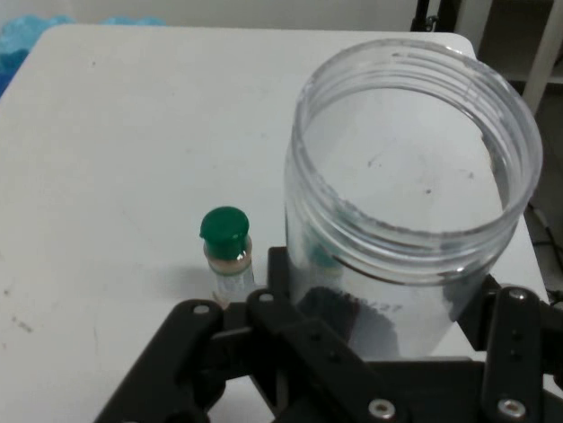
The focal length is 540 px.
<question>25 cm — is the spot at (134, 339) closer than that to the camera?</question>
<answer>No.</answer>
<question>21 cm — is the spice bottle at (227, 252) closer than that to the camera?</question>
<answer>No.</answer>
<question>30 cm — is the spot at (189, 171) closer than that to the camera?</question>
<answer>No.</answer>
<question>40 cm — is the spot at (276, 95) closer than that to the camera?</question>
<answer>No.</answer>
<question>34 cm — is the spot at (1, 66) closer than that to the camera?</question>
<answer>No.</answer>
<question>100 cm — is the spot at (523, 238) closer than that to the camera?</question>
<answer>Yes.</answer>
